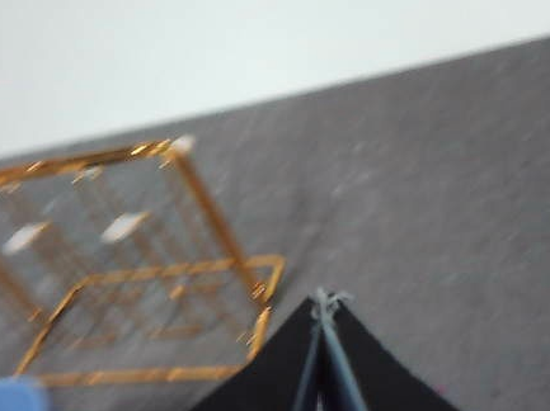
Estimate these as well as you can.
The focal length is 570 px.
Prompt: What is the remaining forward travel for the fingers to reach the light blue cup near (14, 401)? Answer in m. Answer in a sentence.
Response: For the fingertips to be even with the light blue cup near (14, 401), the arm must advance 0.193 meters.

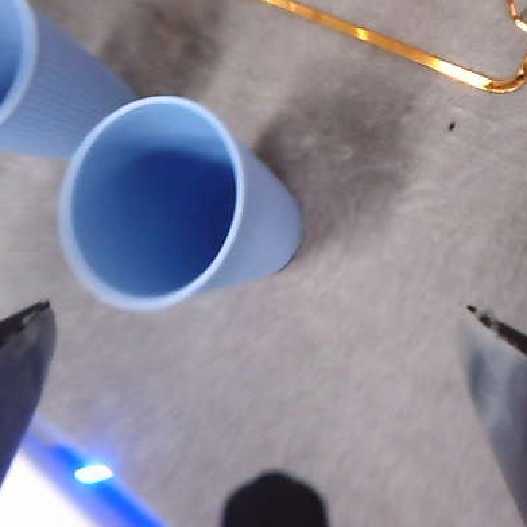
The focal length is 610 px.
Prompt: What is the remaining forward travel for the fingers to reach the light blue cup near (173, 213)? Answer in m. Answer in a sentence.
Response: For the fingertips to be even with the light blue cup near (173, 213), the arm must advance 0.185 meters.

